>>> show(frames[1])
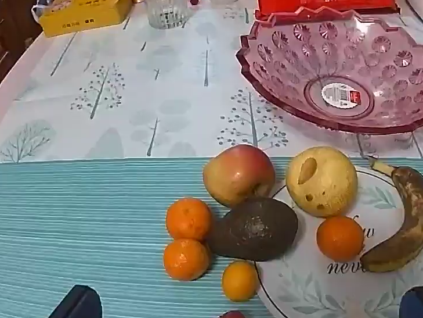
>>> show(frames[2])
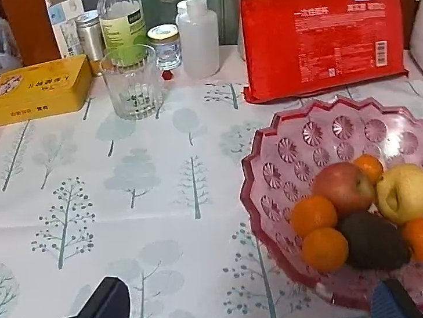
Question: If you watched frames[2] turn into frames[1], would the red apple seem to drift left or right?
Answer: left

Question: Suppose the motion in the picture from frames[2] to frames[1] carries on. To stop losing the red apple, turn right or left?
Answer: left

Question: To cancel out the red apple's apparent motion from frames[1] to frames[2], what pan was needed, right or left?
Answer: right

